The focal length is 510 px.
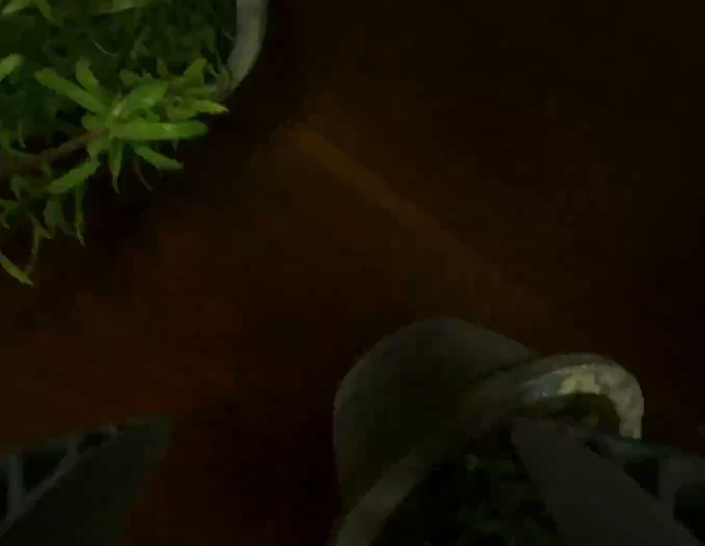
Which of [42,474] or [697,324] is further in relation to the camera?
[697,324]

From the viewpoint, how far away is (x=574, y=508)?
0.281 feet

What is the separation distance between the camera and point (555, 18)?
19.5 cm

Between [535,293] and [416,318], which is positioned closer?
[416,318]

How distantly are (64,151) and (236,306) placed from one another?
3.41 inches

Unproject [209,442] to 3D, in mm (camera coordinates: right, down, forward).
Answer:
(-47, 56, 163)

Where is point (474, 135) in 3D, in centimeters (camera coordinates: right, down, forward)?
(5.9, -6.7, 24.2)

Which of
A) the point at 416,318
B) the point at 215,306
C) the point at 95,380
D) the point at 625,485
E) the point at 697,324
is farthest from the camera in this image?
the point at 697,324

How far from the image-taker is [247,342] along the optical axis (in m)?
0.189

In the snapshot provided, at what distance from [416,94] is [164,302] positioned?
14.9 cm

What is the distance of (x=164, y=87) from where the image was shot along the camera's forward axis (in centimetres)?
14.1

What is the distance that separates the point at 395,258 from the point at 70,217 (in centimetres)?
15.0

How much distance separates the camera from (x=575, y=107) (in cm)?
21.7

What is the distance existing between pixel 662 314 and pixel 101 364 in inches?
11.24

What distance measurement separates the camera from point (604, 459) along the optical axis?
0.082 m

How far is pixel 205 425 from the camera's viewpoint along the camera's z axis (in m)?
0.165

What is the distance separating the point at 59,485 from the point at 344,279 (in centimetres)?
16.7

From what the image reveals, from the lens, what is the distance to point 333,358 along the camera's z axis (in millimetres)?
204

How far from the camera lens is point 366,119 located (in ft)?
0.833

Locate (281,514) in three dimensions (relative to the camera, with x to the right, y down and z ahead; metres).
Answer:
(-0.024, 0.081, 0.163)

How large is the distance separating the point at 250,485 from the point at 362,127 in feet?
0.584

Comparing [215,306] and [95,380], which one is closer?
[95,380]

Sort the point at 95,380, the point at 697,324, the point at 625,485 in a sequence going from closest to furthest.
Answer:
the point at 625,485, the point at 95,380, the point at 697,324
